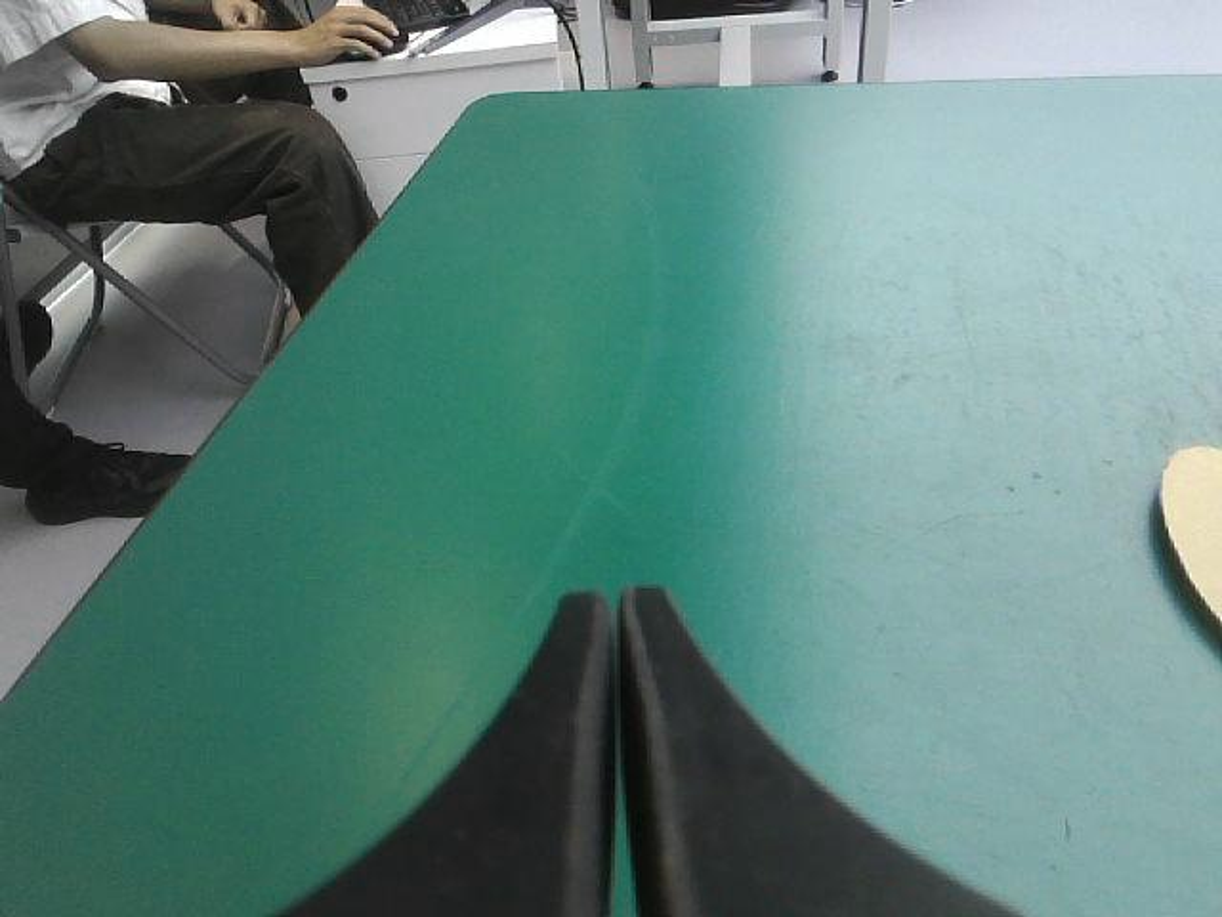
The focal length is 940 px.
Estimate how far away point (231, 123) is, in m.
1.427
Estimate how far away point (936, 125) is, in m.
0.641
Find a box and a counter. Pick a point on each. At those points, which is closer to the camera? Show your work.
Box: pixel (1194, 526), depth: about 34.7 cm
Counter: pixel (384, 287), depth: about 53.2 cm
Depths: 34.7 < 53.2
Answer: box
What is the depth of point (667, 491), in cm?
38.5
